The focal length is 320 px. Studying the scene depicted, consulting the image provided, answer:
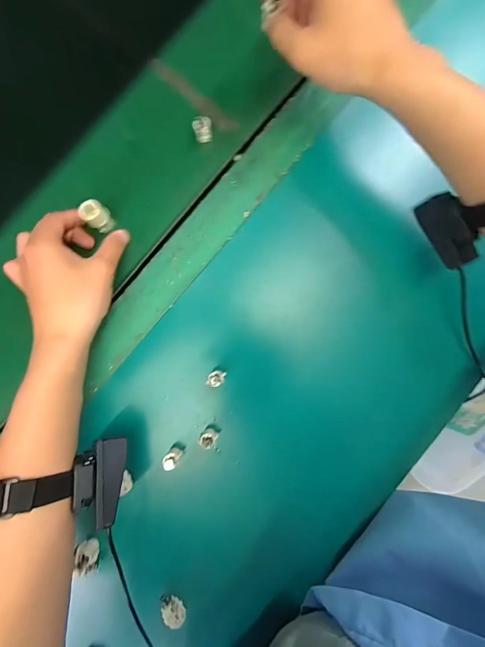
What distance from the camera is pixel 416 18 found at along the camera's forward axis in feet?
1.207

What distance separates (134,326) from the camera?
343mm

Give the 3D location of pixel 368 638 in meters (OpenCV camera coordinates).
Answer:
(0.081, 0.202, 0.207)

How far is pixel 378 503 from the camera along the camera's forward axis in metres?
0.332

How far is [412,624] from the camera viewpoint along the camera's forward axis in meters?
0.197

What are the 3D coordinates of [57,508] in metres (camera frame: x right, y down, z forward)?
(-0.143, 0.143, 0.250)

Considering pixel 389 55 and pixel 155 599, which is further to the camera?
pixel 155 599

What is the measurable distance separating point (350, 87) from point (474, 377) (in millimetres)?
303

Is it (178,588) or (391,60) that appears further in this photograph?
(178,588)

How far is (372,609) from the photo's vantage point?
220 mm

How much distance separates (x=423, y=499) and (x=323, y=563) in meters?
0.123

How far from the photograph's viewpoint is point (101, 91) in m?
0.433

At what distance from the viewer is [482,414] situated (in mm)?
750

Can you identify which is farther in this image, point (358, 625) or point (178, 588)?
point (178, 588)

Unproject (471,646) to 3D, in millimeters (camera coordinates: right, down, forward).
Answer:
(121, 170, 170)

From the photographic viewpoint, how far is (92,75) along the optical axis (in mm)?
431

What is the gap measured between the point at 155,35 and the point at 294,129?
31.0 cm

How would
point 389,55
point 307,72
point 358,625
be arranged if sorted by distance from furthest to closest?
point 307,72 > point 389,55 > point 358,625

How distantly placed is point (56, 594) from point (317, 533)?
242 millimetres

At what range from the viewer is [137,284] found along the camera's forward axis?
0.345 meters

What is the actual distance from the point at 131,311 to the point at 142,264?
0.052 m

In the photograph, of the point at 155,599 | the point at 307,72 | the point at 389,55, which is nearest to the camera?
the point at 389,55

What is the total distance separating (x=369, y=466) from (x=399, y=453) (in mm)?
35
